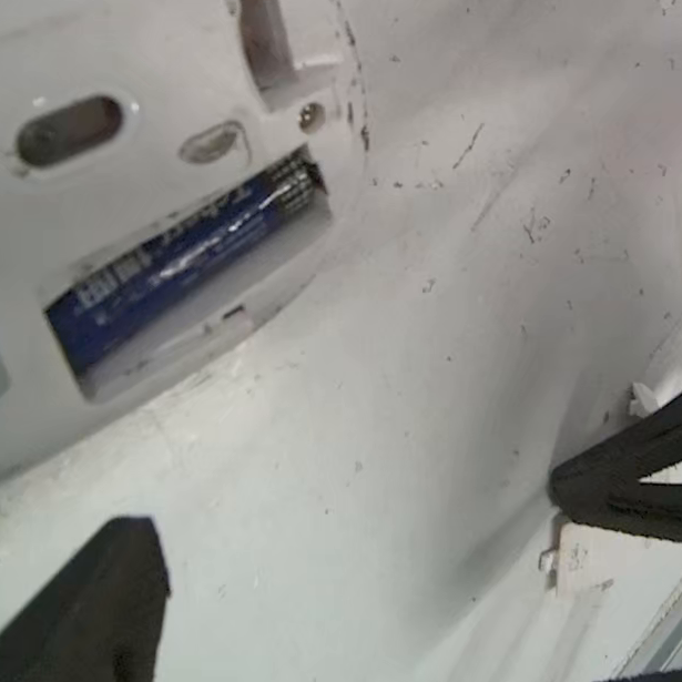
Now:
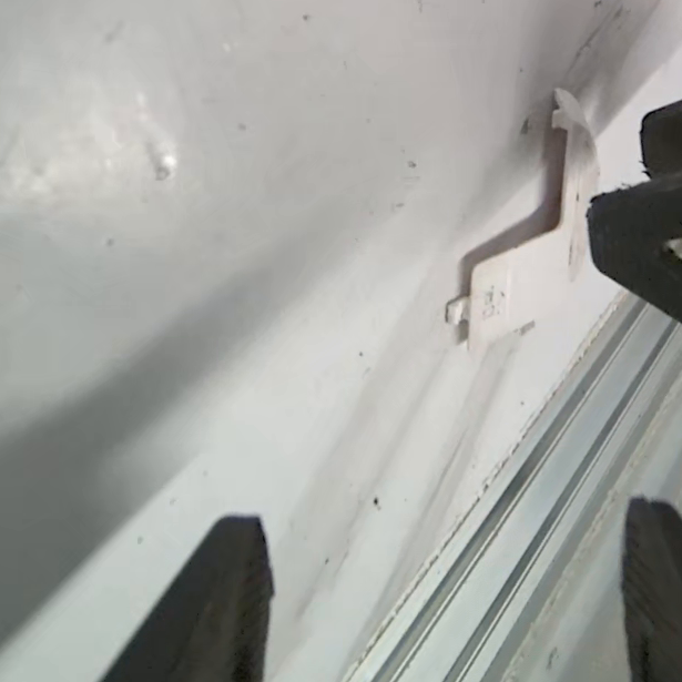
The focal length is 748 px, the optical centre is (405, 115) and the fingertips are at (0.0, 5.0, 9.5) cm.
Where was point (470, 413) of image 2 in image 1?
[560, 659]
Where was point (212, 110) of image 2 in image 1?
[389, 424]
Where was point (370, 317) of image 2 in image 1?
[485, 571]
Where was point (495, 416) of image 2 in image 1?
[581, 664]
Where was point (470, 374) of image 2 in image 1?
[560, 622]
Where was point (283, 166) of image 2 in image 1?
[429, 458]
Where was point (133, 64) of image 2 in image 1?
[349, 401]
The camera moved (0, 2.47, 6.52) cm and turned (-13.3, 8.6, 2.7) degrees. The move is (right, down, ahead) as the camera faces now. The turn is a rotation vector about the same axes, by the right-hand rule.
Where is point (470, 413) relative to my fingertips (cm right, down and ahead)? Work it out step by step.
In image 1: (560, 659)
Lens distortion: small
Corrected for the turn = (560, 659) rotated by (13.3, -8.6, -2.7) degrees = (452, 417)
Disparity in x = 452 − 470 = -18 px
Pixels from centre = 452 − 405 = 47 px
Depth = (focal length × move right − pixels from centre × move ahead) / disparity = (748 × 0 − 47 × 6.52) / (-18) = (0 − 306.44) / (-18) = -306.44 / (-18) = 17.0 cm
Right of the camera ≈ 1.5 cm
Down from the camera ≈ 6.3 cm
From the fingertips = (right, down, depth) − fingertips = (1.5, 6.3, 17.0) − (0.0, 5.0, 9.5) = (1.5, 1.3, 7.5) cm
If I closed now, would that point be between the fingertips? no
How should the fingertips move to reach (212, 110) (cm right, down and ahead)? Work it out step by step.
In image 1: (389, 424)
Lens distortion: small, but non-square pixels can throw off triangulation
Estimated depth ≈ 10.0 cm
Right of the camera = (x − centre x) × depth / focal length = (212 − 405) × 10.0 / 748 = -2.6 cm
Down from the camera = (y − centre y) × depth / focal length = (110 − 115) × 10.0 / 748 = -0.1 cm
From the fingertips = (right, down, depth) − fingertips = (-2.6, -0.1, 10.0) − (0.0, 5.0, 9.5) = (-2.6, -5.1, 0.5) cm
If I closed now, would that point be between the fingertips? no
